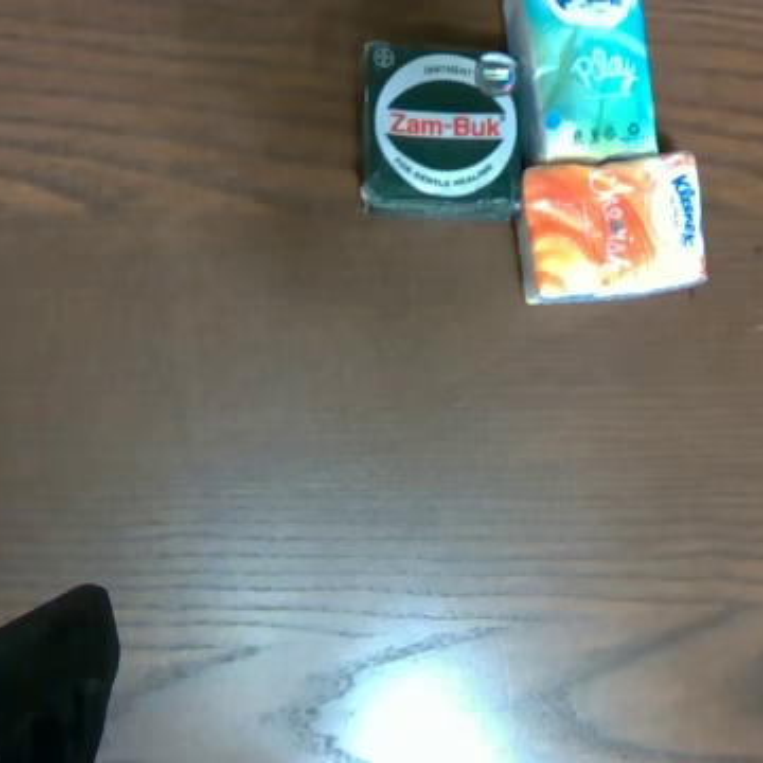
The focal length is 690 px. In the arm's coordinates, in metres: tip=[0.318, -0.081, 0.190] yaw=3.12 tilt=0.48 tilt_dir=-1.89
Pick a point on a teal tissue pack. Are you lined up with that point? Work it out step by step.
Teal tissue pack: at (575, 39)
Where the gripper would land: (371, 460)
Gap right in the image ≈ 0.075 m
Gap up in the image ≈ 0.169 m
Image right, in the arm's axes = (cos(yaw), sin(yaw)) = (cos(3.12), sin(3.12)) = (-1.000, 0.022)
Image up, in the arm's axes = (-sin(yaw), cos(yaw)) = (-0.022, -1.000)
Move = gap right × image right + gap up × image up = 0.075 × (-1.000, 0.022) + 0.169 × (-0.022, -1.000) = (-0.079, -0.167) m
New position = tip + move = (0.318, -0.081) + (-0.079, -0.167) = (0.239, -0.248) m
Distance to move = √((-0.079)² + (-0.167)²) = 0.185 m
Lined up (within 0.02 m)? 0.185 ≥ 0.02, so no
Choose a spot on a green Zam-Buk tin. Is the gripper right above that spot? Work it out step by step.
Green Zam-Buk tin: at (437, 123)
Where the gripper would land: (371, 460)
Gap right in the image ≈ 0.023 m
Gap up in the image ≈ 0.135 m
Image right, in the arm's axes = (cos(yaw), sin(yaw)) = (cos(3.12), sin(3.12)) = (-1.000, 0.022)
Image up, in the arm's axes = (-sin(yaw), cos(yaw)) = (-0.022, -1.000)
Move = gap right × image right + gap up × image up = 0.023 × (-1.000, 0.022) + 0.135 × (-0.022, -1.000) = (-0.026, -0.134) m
New position = tip + move = (0.318, -0.081) + (-0.026, -0.134) = (0.292, -0.215) m
Distance to move = √((-0.026)² + (-0.134)²) = 0.136 m
Lined up (within 0.02 m)? 0.136 ≥ 0.02, so no
